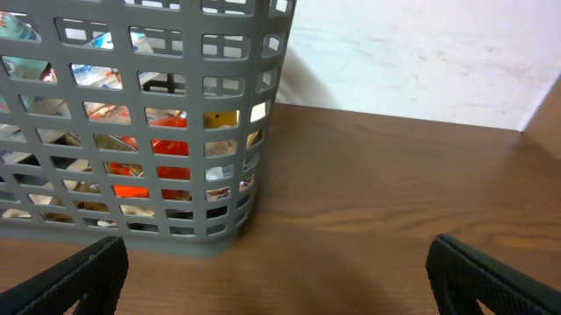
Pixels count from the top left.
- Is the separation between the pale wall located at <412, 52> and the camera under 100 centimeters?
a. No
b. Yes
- b
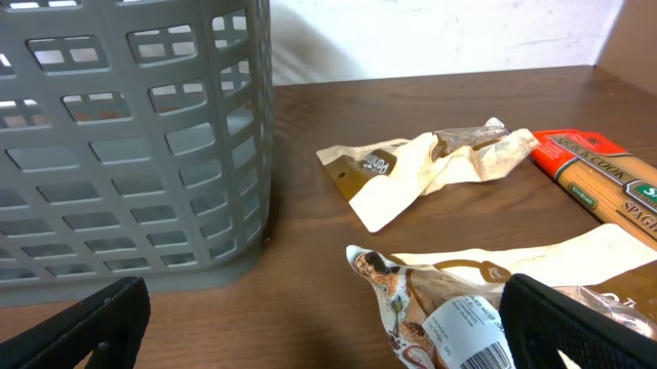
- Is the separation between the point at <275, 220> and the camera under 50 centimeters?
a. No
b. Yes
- b
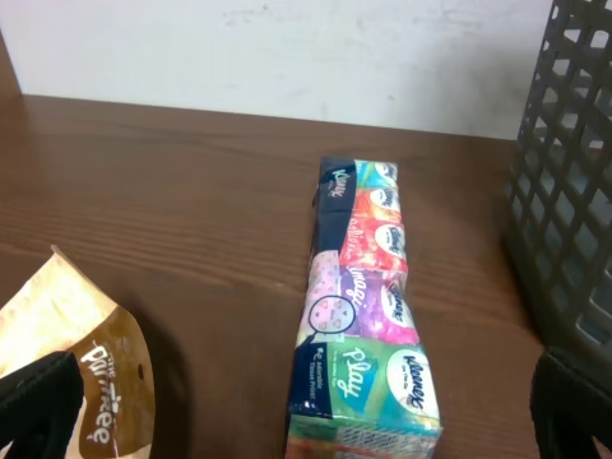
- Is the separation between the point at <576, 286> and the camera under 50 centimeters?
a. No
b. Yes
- b
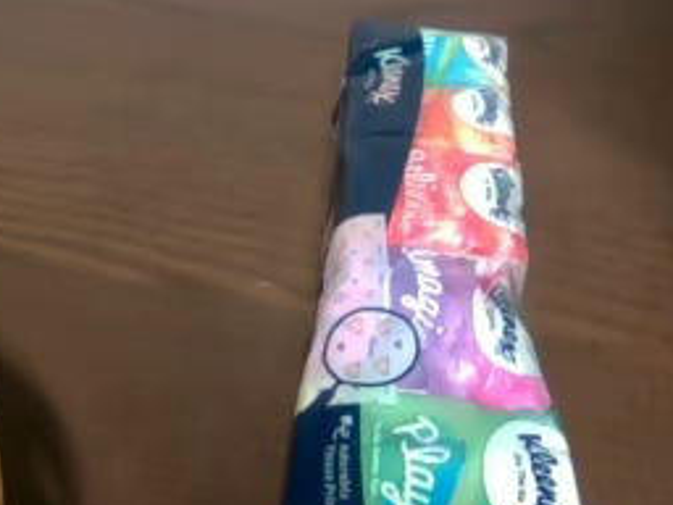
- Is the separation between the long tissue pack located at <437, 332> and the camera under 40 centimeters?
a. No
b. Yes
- b
